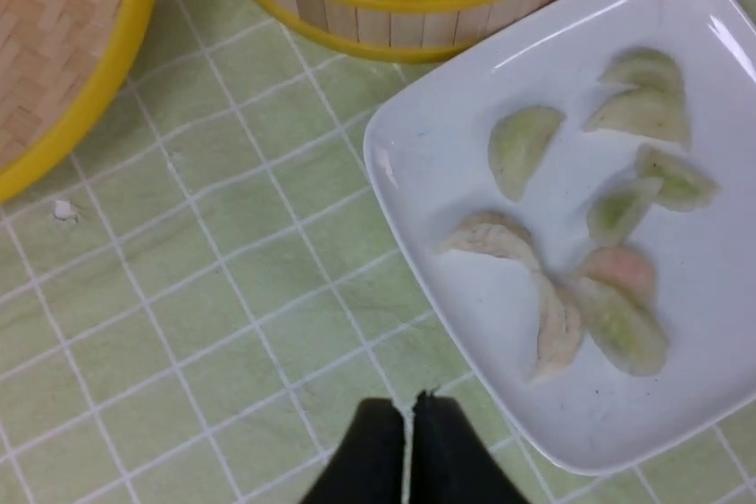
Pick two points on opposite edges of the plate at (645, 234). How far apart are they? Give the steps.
Actual size ~ 23.9 cm
Endpoints: (511, 26), (752, 399)
Apparent size = sqrt((752 - 511)**2 + (399 - 26)**2) = 444 px
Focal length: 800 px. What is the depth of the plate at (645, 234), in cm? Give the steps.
Distance from the camera = focal length * actual size / apparent size = 800 * 23.9 / 444 = 43.1 cm
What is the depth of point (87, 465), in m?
0.43
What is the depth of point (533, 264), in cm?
43.5
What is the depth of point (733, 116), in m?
0.46
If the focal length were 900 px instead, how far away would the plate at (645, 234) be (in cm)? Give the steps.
Distance from the camera = focal length * actual size / apparent size = 900 * 23.9 / 444 = 48.4 cm
